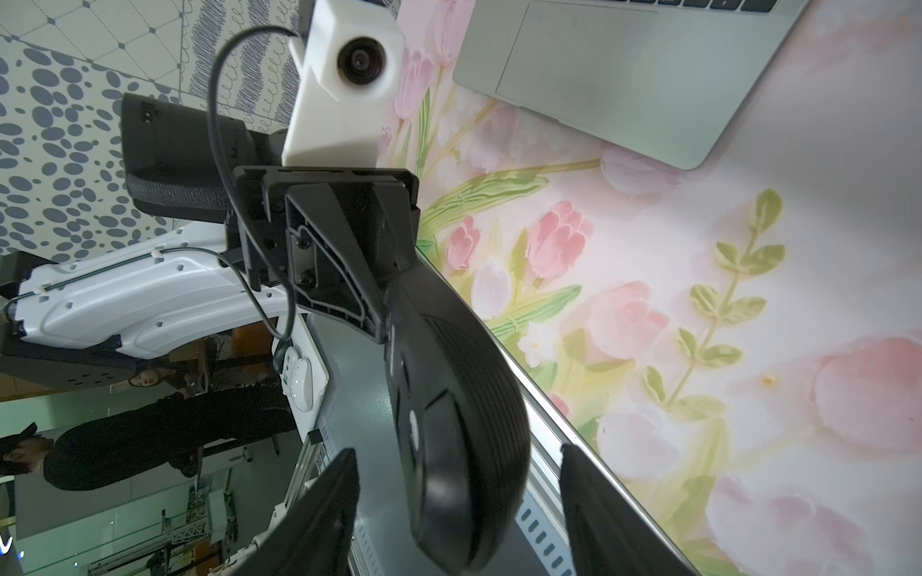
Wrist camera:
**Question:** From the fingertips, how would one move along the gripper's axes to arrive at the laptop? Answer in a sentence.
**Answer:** For the jaws to reach the laptop, they need to travel 147 mm right, 112 mm up and 236 mm forward.

